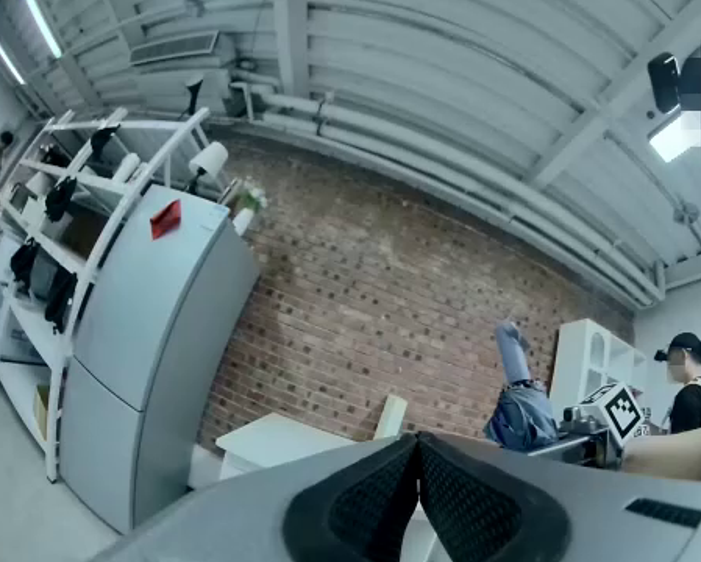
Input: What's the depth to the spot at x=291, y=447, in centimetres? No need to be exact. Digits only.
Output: 85
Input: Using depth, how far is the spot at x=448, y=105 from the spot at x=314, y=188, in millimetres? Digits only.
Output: 1113
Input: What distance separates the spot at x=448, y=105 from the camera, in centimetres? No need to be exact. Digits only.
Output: 140
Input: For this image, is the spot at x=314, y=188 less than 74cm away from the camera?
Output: no
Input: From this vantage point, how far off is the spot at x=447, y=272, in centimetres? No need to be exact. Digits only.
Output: 151
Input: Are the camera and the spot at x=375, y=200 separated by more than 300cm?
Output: no
